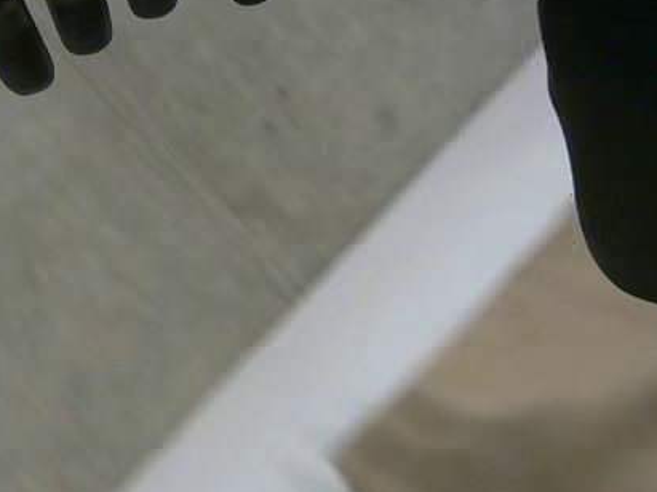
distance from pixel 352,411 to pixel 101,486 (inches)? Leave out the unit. 11.3
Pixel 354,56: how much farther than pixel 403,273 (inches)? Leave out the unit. 5.5
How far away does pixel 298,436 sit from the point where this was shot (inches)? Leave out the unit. 17.3
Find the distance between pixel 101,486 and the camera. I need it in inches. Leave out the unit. 22.1
